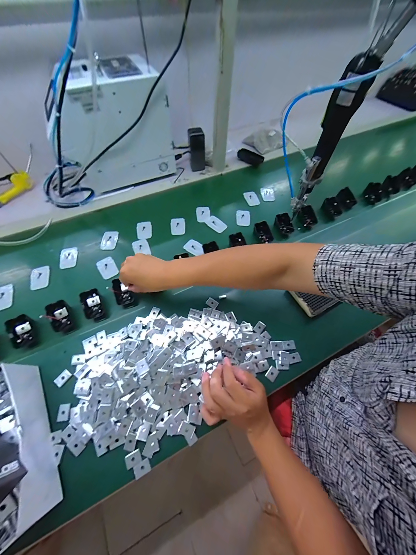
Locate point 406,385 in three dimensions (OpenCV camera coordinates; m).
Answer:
(0.206, 0.112, 0.204)

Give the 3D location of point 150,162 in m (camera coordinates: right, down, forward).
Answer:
(-0.202, -0.402, 0.688)

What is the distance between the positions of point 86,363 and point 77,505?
0.230 meters

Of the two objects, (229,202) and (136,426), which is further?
(229,202)

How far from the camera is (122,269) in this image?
0.386 meters

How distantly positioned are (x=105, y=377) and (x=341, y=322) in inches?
21.61

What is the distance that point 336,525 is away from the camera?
0.280 metres

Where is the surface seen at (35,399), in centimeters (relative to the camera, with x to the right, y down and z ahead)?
(-32.7, 23.1, 37.3)

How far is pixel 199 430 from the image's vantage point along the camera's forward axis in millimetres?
381

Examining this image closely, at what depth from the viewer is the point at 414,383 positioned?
0.200m

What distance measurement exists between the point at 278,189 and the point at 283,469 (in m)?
0.750

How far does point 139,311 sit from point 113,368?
0.153 meters

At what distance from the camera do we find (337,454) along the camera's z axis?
1.006ft

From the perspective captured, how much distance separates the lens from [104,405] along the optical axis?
1.233ft

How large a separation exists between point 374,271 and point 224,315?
0.306 m

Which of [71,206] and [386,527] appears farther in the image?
[71,206]

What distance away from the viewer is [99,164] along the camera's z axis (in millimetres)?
632

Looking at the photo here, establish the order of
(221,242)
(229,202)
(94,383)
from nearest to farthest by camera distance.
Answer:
1. (94,383)
2. (221,242)
3. (229,202)

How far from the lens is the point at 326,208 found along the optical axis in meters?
0.658

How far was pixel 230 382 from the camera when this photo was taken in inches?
13.39

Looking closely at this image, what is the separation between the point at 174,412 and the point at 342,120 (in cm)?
61.5

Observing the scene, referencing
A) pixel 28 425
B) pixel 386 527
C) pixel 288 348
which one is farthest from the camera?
pixel 288 348

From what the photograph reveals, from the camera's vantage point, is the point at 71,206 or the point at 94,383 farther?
the point at 71,206
